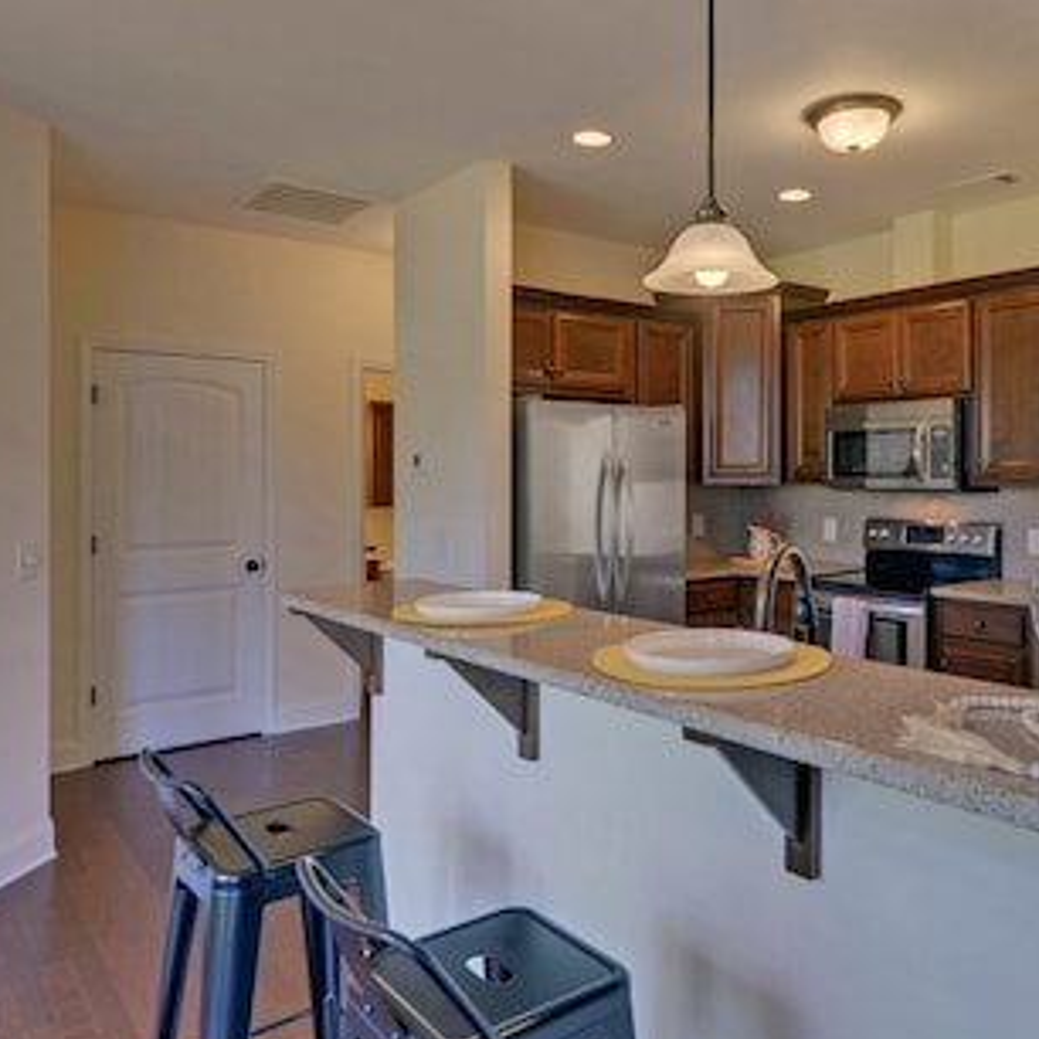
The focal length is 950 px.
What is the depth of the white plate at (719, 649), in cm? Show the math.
Edge pixels: (622, 649), (795, 649)
True span ≈ 25.9 cm
Span in pixels = 795 − 622 = 173 px
Distance = focal length × true span / span in pixels = 950 × 25.9 / 173 = 142.2 cm
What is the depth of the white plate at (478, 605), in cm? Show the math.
Edge pixels: (412, 605), (539, 605)
True span ≈ 26.0 cm
Span in pixels = 539 − 412 = 127 px
Distance = focal length × true span / span in pixels = 950 × 26.0 / 127 = 194.5 cm
